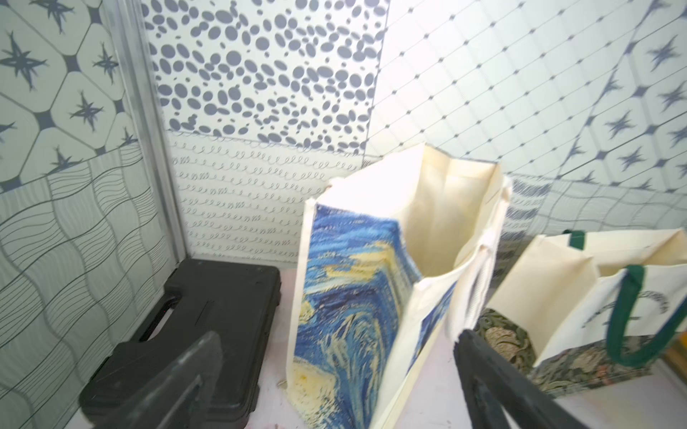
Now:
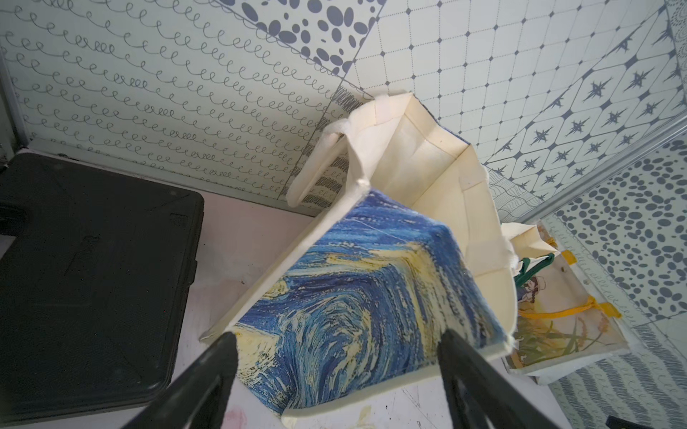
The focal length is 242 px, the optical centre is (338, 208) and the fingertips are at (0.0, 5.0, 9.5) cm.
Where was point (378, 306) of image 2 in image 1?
[380, 312]
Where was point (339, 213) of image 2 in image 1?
[306, 227]
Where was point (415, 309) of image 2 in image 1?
[394, 298]
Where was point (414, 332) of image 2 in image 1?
[396, 319]
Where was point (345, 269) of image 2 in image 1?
[345, 281]
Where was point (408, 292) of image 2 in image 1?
[390, 287]
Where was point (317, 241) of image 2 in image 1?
[309, 256]
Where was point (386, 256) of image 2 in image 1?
[368, 261]
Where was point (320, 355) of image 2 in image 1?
[359, 382]
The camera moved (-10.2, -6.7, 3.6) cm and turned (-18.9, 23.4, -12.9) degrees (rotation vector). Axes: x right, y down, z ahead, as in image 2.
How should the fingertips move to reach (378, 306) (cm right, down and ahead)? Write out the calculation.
Same point in image 1: (380, 312)
Lens distortion: small
With the camera's turn undone = (380, 312) rotated by (18.9, -23.4, 12.9) degrees = (266, 223)
Disparity in x = 266 - 378 = -112 px
Pixels from centre = 266 - 338 = -72 px
Depth = (focal length * move right - pixels from centre * move ahead) / disparity = (242 * (-10.2) - (-72) * 3.6) / (-112) = (-2468.4 - (-259.2)) / (-112) = -2209.2 / (-112) = 19.7 cm
Right of the camera ~ 3.2 cm
Down from the camera ~ 7.5 cm
Offset = (right, down, depth) - fingertips = (3.2, 7.5, 19.7) - (0.0, 5.0, 9.5) = (3.2, 2.5, 10.2) cm
Is that point where the fingertips would close? no
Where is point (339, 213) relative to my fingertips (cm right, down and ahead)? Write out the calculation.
Same point in image 1: (306, 227)
Lens distortion: small
With the camera's turn undone = (306, 227) rotated by (18.9, -23.4, 12.9) degrees = (195, 119)
Disparity in x = 195 - 339 = -144 px
Pixels from centre = 195 - 338 = -143 px
Depth = (focal length * move right - pixels from centre * move ahead) / disparity = (242 * (-10.2) - (-143) * 3.6) / (-144) = (-2468.4 - (-514.8)) / (-144) = -1953.6 / (-144) = 13.6 cm
Right of the camera = (x - centre x) * depth / focal length = (339 - 338) * 13.6 / 242 = 0.1 cm
Down from the camera = (y - centre y) * depth / focal length = (213 - 208) * 13.6 / 242 = 0.3 cm
Offset = (right, down, depth) - fingertips = (0.1, 0.3, 13.6) - (0.0, 5.0, 9.5) = (0.1, -4.7, 4.1) cm
Is that point where the fingertips would close? no
